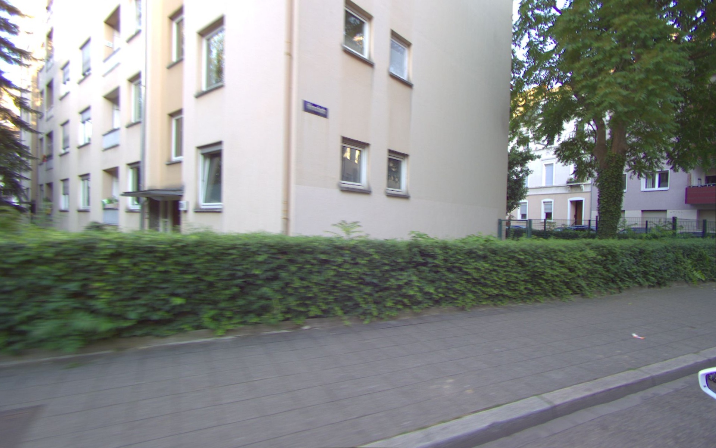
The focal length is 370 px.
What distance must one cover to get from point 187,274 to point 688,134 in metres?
16.5

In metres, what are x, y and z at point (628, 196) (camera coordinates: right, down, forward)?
(20.98, -2.25, 28.82)

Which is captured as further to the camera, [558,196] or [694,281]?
[558,196]

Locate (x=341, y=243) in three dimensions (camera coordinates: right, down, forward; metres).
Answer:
(-0.27, 0.22, 5.05)

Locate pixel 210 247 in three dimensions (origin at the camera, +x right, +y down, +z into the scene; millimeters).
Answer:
(-1755, 229, 4282)

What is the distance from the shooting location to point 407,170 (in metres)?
9.63

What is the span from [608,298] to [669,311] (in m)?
0.91

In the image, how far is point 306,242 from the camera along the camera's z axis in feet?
15.8

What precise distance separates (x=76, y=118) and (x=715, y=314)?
2266 centimetres

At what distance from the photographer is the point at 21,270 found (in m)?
3.51

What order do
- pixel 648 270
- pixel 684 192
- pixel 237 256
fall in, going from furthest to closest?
pixel 684 192, pixel 648 270, pixel 237 256

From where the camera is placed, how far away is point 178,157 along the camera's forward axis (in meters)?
10.4

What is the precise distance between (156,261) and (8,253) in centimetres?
121

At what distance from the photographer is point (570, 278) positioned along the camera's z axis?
737cm

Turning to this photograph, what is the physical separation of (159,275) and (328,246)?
2029 millimetres

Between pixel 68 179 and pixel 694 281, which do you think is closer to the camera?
pixel 694 281

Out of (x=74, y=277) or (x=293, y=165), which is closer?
(x=74, y=277)

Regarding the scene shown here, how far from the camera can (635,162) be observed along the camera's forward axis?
1569 cm

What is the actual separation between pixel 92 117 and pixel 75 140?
2.90 meters

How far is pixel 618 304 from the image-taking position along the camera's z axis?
20.9ft

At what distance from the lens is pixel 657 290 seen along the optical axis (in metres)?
7.62

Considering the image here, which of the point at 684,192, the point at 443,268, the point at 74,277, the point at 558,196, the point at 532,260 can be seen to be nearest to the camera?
the point at 74,277

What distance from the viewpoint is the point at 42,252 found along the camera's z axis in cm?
356
